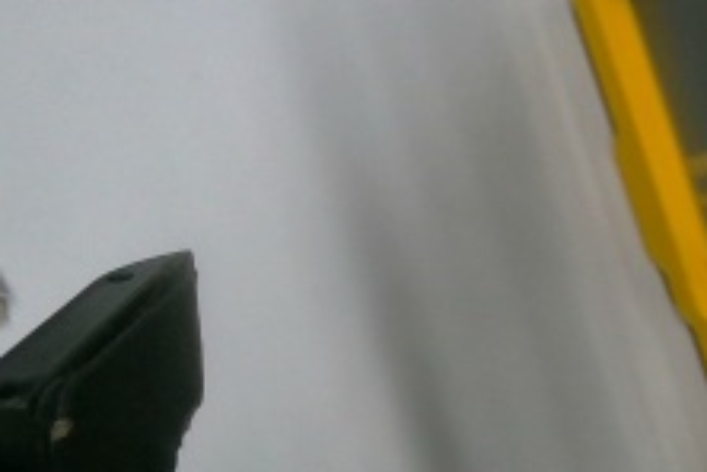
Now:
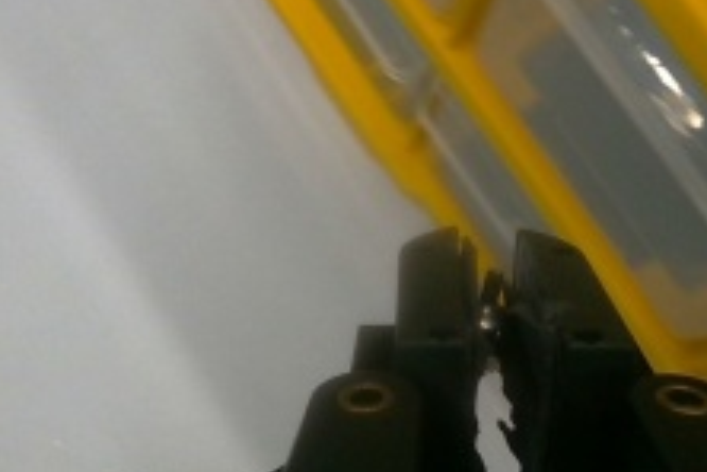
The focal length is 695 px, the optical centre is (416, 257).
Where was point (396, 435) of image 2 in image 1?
on the gripper
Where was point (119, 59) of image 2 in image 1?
[410, 62]
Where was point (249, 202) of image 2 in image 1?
[511, 268]
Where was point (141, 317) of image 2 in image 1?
[370, 368]
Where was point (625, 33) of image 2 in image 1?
out of view
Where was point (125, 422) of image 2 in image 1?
out of view
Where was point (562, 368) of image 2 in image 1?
on the gripper
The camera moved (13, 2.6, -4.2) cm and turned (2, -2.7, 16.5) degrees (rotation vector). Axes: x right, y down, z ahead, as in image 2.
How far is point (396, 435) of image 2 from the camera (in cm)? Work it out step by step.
In image 1: it moves with the camera, so can't triangulate
Depth by eye ≈ 6.8 cm
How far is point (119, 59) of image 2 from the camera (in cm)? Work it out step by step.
In image 1: (410, 62)
Lens distortion: small
With the camera's turn undone = (410, 62) rotated by (-2, 2.7, -16.5) degrees = (391, 93)
Disparity in x = 391 - 119 = 272 px
Pixels from centre = 391 - 416 = -25 px
Depth = (focal length · move right - pixels from centre · move ahead) / disparity = (695 · 13 - (-25) · (-4.2)) / 272 = (9035 - 105) / 272 = 8930 / 272 = 32.8 cm
